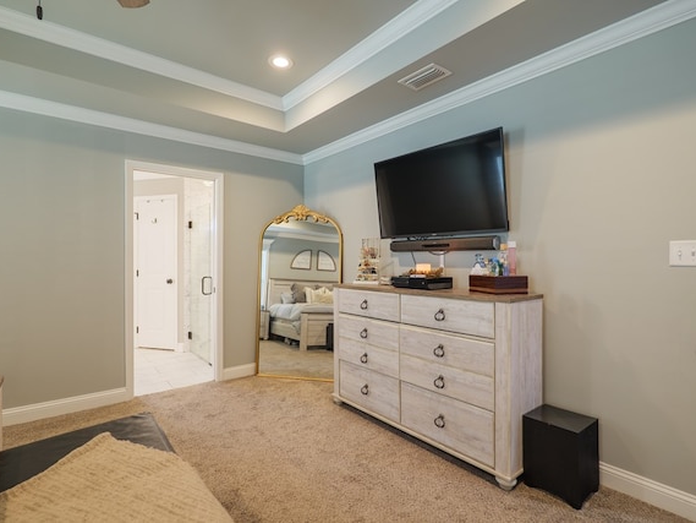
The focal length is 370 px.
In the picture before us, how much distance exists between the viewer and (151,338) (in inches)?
200

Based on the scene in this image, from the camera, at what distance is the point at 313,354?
3738 mm

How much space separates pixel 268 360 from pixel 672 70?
3772 mm

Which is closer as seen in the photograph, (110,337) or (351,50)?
(351,50)

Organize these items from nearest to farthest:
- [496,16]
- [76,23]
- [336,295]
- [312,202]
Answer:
1. [496,16]
2. [76,23]
3. [336,295]
4. [312,202]

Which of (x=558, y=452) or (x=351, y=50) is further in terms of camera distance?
(x=351, y=50)

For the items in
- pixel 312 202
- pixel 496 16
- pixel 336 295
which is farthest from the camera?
pixel 312 202

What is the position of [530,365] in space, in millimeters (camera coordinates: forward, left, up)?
(2133, -1035, -593)

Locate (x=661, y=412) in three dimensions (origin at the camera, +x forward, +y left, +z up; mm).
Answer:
(1871, -1546, -745)

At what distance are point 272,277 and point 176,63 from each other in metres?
2.12

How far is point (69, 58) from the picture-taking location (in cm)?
233

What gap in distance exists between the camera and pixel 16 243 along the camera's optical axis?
274 centimetres

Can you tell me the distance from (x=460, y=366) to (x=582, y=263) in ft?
2.96

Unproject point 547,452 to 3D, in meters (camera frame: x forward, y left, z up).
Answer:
(1.93, -1.02, -0.98)

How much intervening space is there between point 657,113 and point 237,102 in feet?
9.35

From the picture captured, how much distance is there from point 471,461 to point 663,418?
37.8 inches

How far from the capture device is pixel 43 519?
3.07 feet

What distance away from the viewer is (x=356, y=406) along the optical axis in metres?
2.90

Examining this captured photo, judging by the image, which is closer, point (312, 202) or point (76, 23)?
point (76, 23)

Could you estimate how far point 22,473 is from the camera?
1.22 m

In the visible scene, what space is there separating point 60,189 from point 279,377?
2571 mm

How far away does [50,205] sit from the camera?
2868mm

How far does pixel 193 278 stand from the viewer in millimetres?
4927
